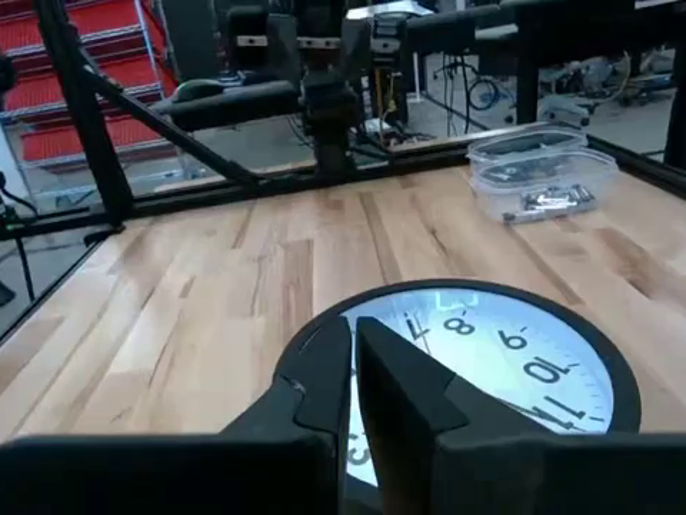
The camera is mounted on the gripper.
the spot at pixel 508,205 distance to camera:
559 mm.
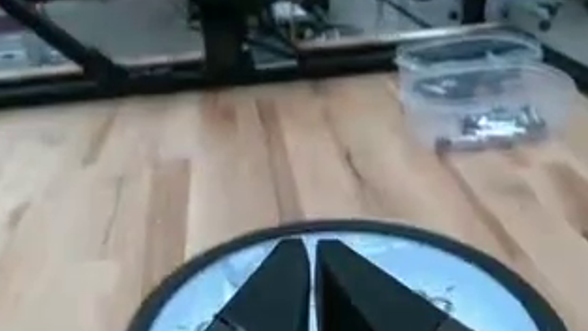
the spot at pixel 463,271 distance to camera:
301 mm.
